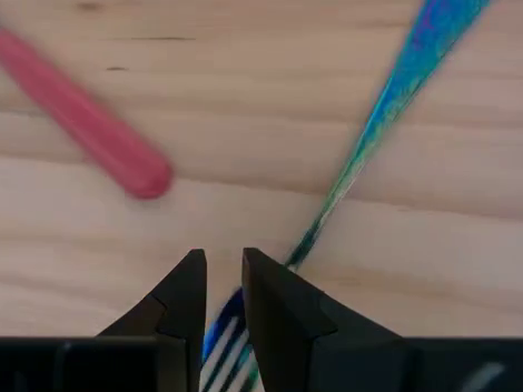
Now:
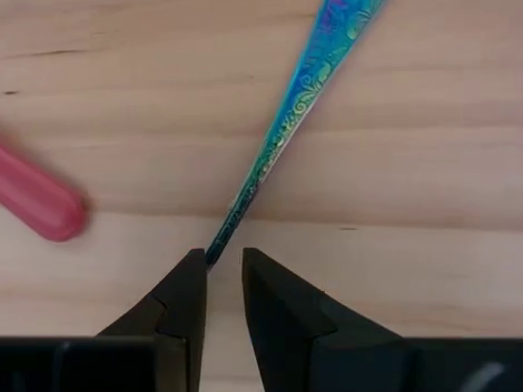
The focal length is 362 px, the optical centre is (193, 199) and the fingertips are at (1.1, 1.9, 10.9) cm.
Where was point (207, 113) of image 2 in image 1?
[301, 101]
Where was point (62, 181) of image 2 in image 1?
[153, 149]
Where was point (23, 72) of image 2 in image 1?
[131, 53]
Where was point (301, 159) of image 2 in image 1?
[390, 148]
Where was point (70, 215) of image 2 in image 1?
[156, 179]
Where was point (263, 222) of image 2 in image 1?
[349, 201]
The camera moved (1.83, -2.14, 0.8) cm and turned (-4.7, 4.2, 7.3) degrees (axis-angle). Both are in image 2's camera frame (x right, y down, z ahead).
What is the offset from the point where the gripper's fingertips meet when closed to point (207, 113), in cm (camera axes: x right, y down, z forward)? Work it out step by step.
Same point in image 1: (301, 101)
Lens distortion: small
Corrected for the turn = (301, 101) rotated by (4.7, -4.2, -7.3) degrees = (260, 59)
Parallax in y = 59 - 113 = -54 px
Pixels from centre = 59 - 199 = -140 px
Depth = (focal length * move down - pixels from centre * move ahead) / parallax = (362 * (-2.14) - (-140) * 0.8) / (-54) = (-774.68 - (-112)) / (-54) = -662.68 / (-54) = 12.3 cm
Right of the camera = (x - centre x) * depth / focal length = (207 - 193) * 12.3 / 362 = 0.5 cm
Down from the camera = (y - centre y) * depth / focal length = (113 - 199) * 12.3 / 362 = -2.9 cm
From the fingertips = (right, down, depth) - fingertips = (0.5, -2.9, 12.3) - (1.1, 1.9, 10.9) = (-0.6, -4.8, 1.4) cm
If I closed now, would that point be between the fingertips? no
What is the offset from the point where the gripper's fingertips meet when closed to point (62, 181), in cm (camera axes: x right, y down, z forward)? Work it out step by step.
Same point in image 1: (153, 149)
Lens distortion: small
Corrected for the turn = (153, 149) rotated by (4.7, -4.2, -7.3) degrees = (117, 125)
Parallax in y = 125 - 181 = -56 px
Pixels from centre = 125 - 199 = -74 px
Depth = (focal length * move down - pixels from centre * move ahead) / parallax = (362 * (-2.14) - (-74) * 0.8) / (-56) = (-774.68 - (-59.2)) / (-56) = -715.48 / (-56) = 12.8 cm
Right of the camera = (x - centre x) * depth / focal length = (62 - 193) * 12.8 / 362 = -4.6 cm
Down from the camera = (y - centre y) * depth / focal length = (181 - 199) * 12.8 / 362 = -0.6 cm
From the fingertips = (right, down, depth) - fingertips = (-4.6, -0.6, 12.8) - (1.1, 1.9, 10.9) = (-5.7, -2.5, 1.9) cm
If I closed now, would that point be between the fingertips? no
